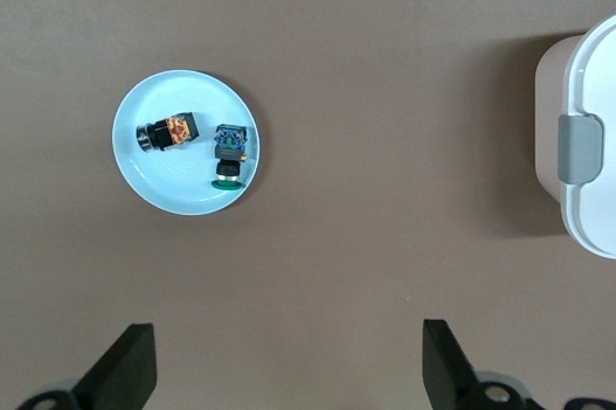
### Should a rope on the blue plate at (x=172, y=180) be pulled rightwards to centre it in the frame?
yes

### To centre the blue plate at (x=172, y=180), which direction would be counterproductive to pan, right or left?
right

